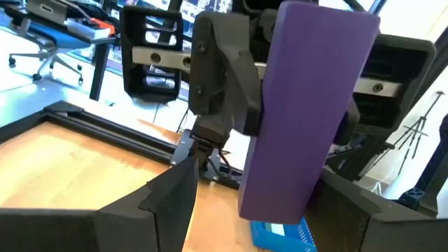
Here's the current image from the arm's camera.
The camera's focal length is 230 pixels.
What is the direct line distance between the purple block seen at (308,105) and point (248,184)? (Unit: millimeters) Number only.
Answer: 39
How much distance lies between point (259,97) and point (99,77), point to point? (Unit: millimeters) Number only.
Answer: 2356
The purple block seen at (308,105) closer than 37 millimetres to the lens?
Answer: No
Tell me how far it is between point (262,173) and point (114,37). (Unit: millimeters) Number only.
Answer: 2185
So which is further, point (99,77) or point (262,173)?
Answer: point (99,77)
Compute the norm of the vector from point (381,139) to point (98,50). (Unit: millimeters) Number only.
Answer: 2150
Of point (114,37) and point (381,139), which is a longer way from the camera?
Answer: point (114,37)
